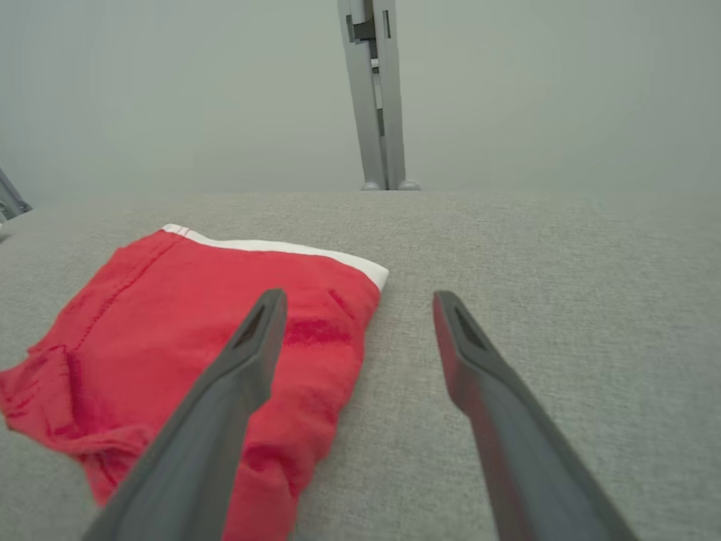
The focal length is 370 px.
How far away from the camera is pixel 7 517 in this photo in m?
0.165

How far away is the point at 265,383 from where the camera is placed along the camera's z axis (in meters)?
0.086

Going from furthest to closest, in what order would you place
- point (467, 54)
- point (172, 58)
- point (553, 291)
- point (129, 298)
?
point (172, 58), point (467, 54), point (553, 291), point (129, 298)

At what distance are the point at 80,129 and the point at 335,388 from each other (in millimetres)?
915

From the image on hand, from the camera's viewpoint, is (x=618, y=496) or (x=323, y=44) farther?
(x=323, y=44)

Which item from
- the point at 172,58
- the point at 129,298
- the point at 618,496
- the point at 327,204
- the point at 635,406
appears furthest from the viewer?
the point at 172,58

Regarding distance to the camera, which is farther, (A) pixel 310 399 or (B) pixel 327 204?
(B) pixel 327 204

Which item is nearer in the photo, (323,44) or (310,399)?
(310,399)

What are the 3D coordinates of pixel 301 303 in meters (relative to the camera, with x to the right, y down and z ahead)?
(-0.030, 0.016, 0.185)

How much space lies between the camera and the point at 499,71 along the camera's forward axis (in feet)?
1.740

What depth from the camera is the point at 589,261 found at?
245 mm

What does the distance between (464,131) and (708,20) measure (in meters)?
0.314

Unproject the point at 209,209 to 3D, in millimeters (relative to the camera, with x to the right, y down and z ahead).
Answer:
(-162, -66, 392)

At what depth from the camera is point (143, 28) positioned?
60.1cm

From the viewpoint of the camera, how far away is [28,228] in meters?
0.435

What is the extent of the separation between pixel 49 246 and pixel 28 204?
0.831 metres

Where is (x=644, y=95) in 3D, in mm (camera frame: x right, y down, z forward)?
(389, -239, 507)

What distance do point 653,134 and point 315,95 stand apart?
509mm

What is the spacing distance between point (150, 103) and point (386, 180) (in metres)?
0.477

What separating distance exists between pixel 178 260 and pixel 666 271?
29.6cm

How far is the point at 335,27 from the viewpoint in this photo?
1.778ft

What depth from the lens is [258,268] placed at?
0.687ft

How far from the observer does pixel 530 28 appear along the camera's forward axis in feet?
1.611
